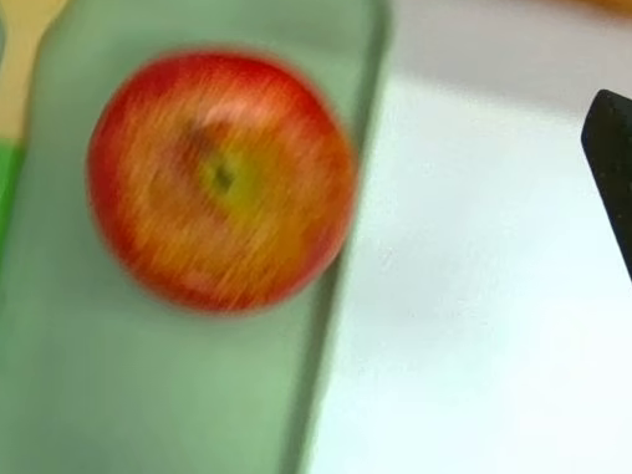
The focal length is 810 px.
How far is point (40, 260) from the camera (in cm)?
27.6
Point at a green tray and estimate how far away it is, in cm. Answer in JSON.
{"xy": [96, 460], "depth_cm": 26.0}
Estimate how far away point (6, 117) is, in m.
0.282
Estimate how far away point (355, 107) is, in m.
0.289
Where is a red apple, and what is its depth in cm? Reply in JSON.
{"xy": [224, 174], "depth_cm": 21.5}
